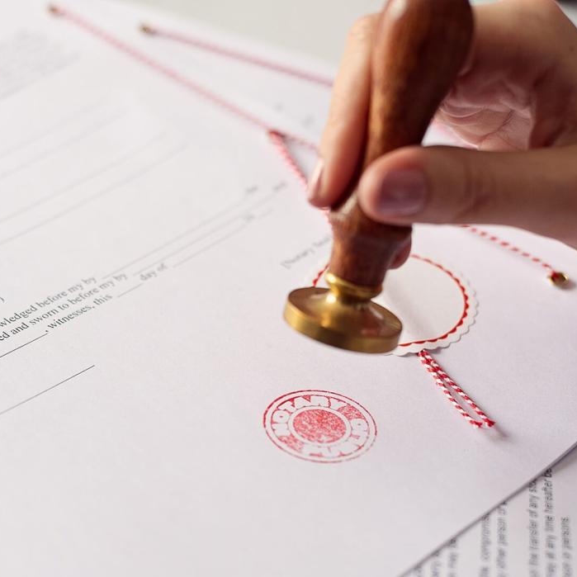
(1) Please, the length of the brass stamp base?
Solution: 1 inch.
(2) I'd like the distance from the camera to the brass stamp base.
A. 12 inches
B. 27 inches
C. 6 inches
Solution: A
